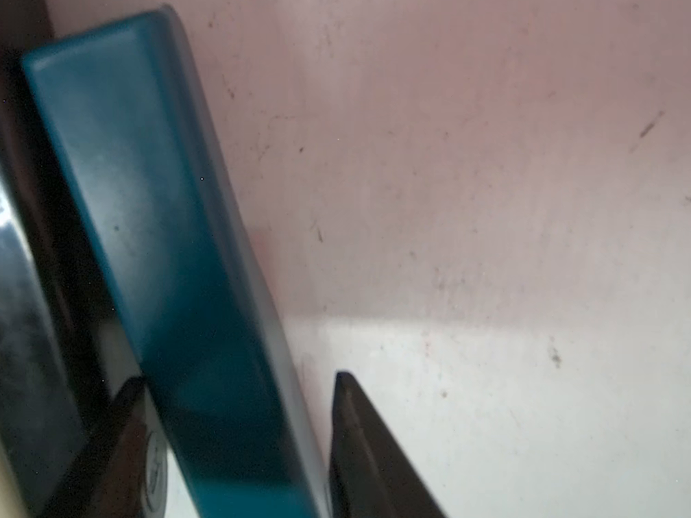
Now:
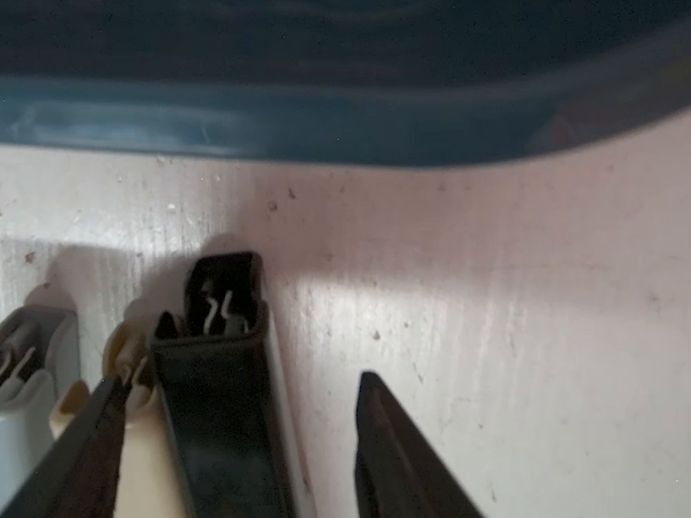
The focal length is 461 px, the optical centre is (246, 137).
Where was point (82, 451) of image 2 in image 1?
on the gripper
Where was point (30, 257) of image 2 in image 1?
out of view
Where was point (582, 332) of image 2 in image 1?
[405, 14]
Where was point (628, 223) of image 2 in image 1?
out of view
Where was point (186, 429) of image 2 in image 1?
out of view
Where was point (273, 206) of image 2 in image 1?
out of view
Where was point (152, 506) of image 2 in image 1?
out of view
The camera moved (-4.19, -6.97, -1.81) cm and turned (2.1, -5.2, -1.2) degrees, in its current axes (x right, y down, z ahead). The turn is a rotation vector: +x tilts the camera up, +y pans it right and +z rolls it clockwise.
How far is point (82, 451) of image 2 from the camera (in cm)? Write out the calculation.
In image 1: it moves with the camera, so can't triangulate
Estimated depth: about 7.2 cm
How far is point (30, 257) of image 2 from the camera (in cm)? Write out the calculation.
In image 1: out of view, so can't triangulate
Estimated depth: about 13.9 cm
